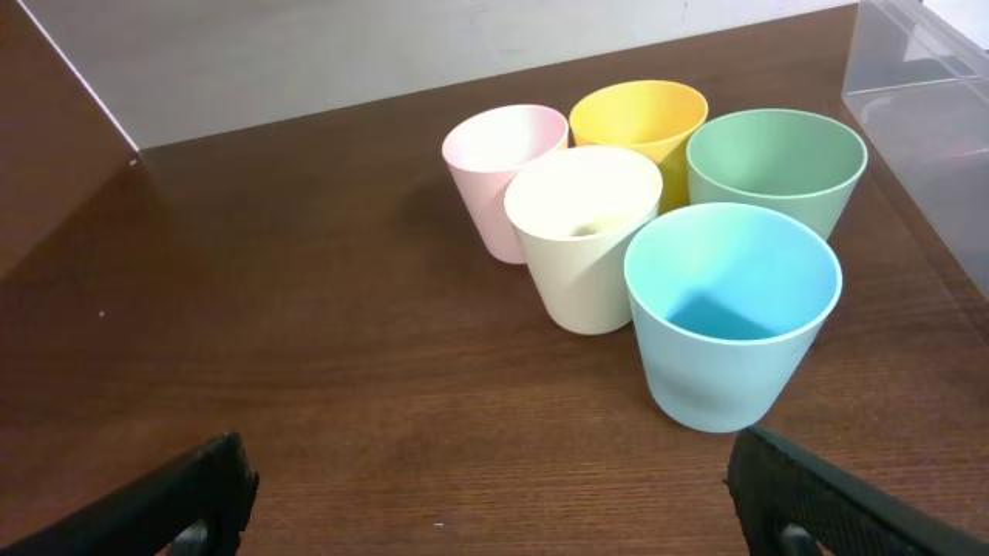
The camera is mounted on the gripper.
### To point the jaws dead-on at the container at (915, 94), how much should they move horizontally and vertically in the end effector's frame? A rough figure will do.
Right: 10 in; up: 2 in.

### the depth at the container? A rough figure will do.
12 in.

